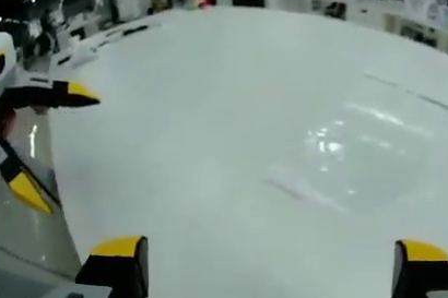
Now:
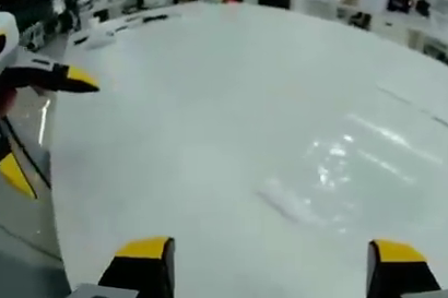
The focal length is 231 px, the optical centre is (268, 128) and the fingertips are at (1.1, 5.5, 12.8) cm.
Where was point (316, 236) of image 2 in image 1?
[325, 214]
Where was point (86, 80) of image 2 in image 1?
[87, 93]
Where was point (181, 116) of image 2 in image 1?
[178, 119]
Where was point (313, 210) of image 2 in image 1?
[318, 191]
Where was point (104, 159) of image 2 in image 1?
[110, 169]
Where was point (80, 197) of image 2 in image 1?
[92, 209]
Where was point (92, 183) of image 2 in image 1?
[102, 194]
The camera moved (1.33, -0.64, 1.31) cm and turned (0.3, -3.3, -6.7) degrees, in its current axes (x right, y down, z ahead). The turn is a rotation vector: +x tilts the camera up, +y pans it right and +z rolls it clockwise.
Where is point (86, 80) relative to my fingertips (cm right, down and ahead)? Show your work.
Match in image 1: (87, 93)
Lens distortion: too large to triangulate
Depth ≈ 20.5 cm
Right of the camera ≈ -21.3 cm
Down from the camera ≈ -5.7 cm
Offset = (right, down, depth) - fingertips = (-21.3, -5.7, 20.5) - (1.1, 5.5, 12.8) = (-22.4, -11.2, 7.7) cm
Would the fingertips close on that exact spot? no
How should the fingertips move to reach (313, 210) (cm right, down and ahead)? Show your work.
Match in image 1: (318, 191)
Lens distortion: small
Corrected for the turn = (318, 191) rotated by (-0.3, 3.3, 6.7) degrees = (324, 199)
Parallax in x = 324 - 313 = 11 px
Pixels from centre = 324 - 268 = 56 px
Depth = (focal length × move right - pixels from centre × move ahead) / parallax = (231 × 1.33 - 56 × 1.31) / 11 = (307.23 - 73.36) / 11 = 233.87 / 11 = 21.3 cm
Right of the camera ≈ 4.3 cm
Down from the camera ≈ 8.0 cm
Offset = (right, down, depth) - fingertips = (4.3, 8.0, 21.3) - (1.1, 5.5, 12.8) = (3.2, 2.5, 8.5) cm
Would the fingertips close on that exact spot? no
